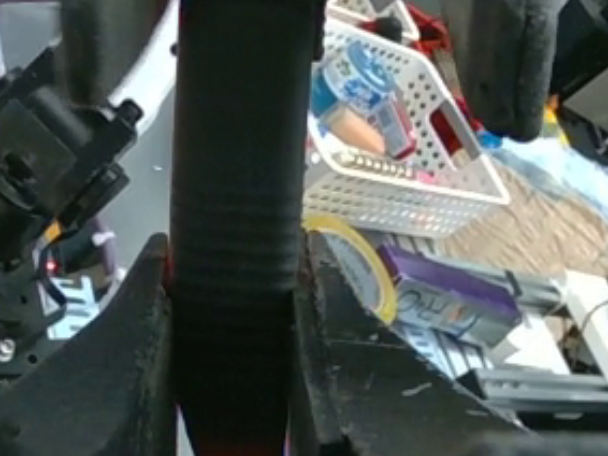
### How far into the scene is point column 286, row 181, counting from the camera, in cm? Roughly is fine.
12 cm.

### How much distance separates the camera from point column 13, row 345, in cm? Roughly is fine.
54 cm.

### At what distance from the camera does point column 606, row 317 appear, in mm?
1075 mm.

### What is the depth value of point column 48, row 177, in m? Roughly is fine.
0.48 m.

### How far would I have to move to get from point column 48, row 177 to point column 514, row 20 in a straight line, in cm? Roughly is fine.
42 cm.

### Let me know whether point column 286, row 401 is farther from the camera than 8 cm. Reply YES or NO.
YES.

